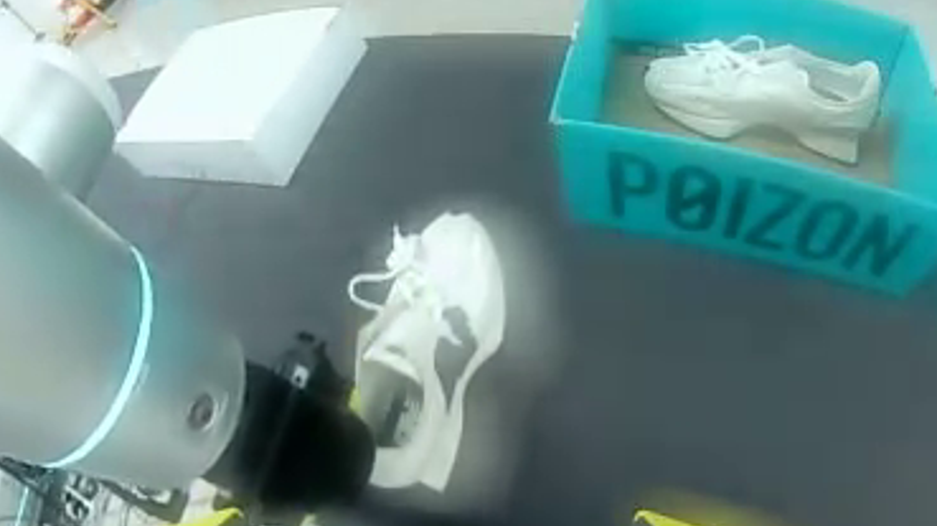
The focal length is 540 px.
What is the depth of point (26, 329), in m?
0.117
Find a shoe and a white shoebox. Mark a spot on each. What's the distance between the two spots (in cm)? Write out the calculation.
Shoe: at (438, 326), depth ≈ 48.2 cm
White shoebox: at (234, 110), depth ≈ 67.9 cm
Difference in the image plane ≈ 42.4 cm
Depth difference = 67.9 − 48.2 = 19.7 cm
Total distance = √(difference in the image plane² + depth difference²) = √(42.4² + 19.7²) = 46.8 cm
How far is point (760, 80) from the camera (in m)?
0.464
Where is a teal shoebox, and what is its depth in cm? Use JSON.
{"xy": [872, 224], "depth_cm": 35.9}
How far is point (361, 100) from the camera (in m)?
0.741
